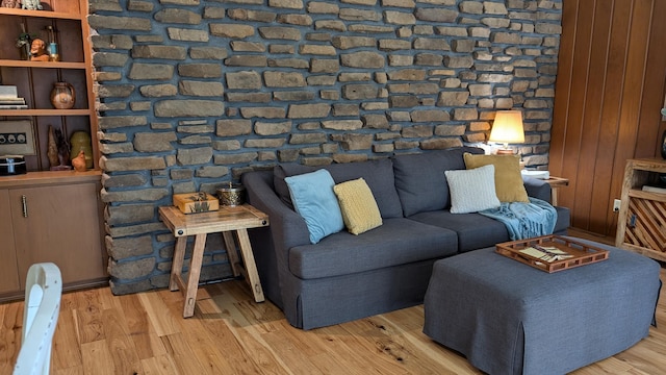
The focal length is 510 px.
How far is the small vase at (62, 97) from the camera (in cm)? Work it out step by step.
Endpoints: (62, 81), (62, 109)
Actual size ≈ 18.2 cm
Apparent size = 109 - 81 = 28 px
Depth = focal length * actual size / apparent size = 510 * 18.2 / 28 = 331.5 cm
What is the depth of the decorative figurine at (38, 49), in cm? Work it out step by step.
Endpoints: (39, 38), (39, 61)
Actual size ≈ 14.7 cm
Apparent size = 61 - 38 = 23 px
Depth = focal length * actual size / apparent size = 510 * 14.7 / 23 = 326.0 cm
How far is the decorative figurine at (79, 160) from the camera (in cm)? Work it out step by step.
Endpoints: (82, 150), (82, 171)
Actual size ≈ 14.2 cm
Apparent size = 171 - 150 = 21 px
Depth = focal length * actual size / apparent size = 510 * 14.2 / 21 = 344.9 cm
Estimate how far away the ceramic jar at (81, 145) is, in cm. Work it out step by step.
Endpoints: (84, 130), (87, 168)
Actual size ≈ 25.7 cm
Apparent size = sqrt((87 - 84)^2 + (168 - 130)^2) = 38 px
Depth = focal length * actual size / apparent size = 510 * 25.7 / 38 = 344.9 cm
